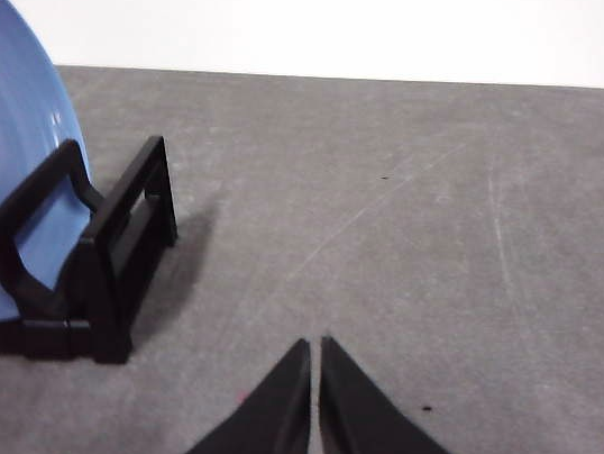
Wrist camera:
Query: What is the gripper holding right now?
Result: Nothing
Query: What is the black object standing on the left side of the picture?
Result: It is a black rack or stand with open slots.
Query: Find which of the point at <345, 356> and the blue plate at <2, 179> lies farther from the camera.
Result: blue plate at <2, 179>
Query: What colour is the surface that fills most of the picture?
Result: The surface is grey.
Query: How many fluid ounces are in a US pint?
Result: There are 16 US fluid ounces in a US pint.
Query: Looking at this photo, is the point at <231, 335> or the point at <76, 251> farther from where the picture was taken?
Result: point at <231, 335>
Query: Is the point at <399, 8> more in the foreground than the point at <271, 353>?
Result: no
Query: I need to know: is the point at <487, 274> over 0.47 m from the camera?
Result: no
